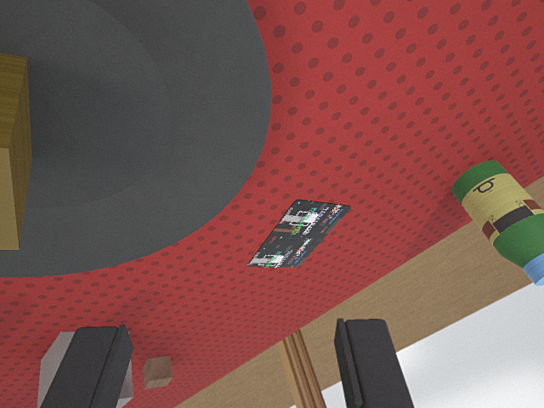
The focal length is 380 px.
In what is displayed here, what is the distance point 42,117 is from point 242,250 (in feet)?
0.56

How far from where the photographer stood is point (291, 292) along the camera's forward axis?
1.269 ft

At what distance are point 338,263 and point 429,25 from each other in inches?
9.15

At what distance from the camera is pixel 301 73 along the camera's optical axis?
0.614ft

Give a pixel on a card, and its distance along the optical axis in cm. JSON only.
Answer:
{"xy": [298, 234], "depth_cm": 30.1}

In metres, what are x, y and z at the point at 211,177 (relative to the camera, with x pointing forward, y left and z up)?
(0.205, 0.033, 0.015)

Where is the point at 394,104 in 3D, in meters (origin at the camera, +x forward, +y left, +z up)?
(0.223, -0.073, 0.059)

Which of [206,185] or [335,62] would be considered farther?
[206,185]

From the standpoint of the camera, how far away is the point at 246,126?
0.18 m

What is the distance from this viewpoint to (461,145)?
27.4 cm

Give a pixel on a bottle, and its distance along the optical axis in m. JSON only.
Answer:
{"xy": [505, 215], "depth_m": 0.274}

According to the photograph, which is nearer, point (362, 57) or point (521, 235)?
point (362, 57)

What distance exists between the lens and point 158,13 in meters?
0.14

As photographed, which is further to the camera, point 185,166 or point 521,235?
point 521,235

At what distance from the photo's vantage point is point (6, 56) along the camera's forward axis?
0.14 m

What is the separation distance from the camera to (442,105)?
23.5 centimetres

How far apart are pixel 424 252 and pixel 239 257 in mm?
2290

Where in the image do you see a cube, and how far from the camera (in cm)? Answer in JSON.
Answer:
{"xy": [157, 371], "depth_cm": 40.4}

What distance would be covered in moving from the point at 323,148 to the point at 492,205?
0.480ft

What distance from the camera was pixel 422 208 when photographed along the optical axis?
32.9 centimetres

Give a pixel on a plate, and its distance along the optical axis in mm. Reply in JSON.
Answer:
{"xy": [133, 124], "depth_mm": 177}
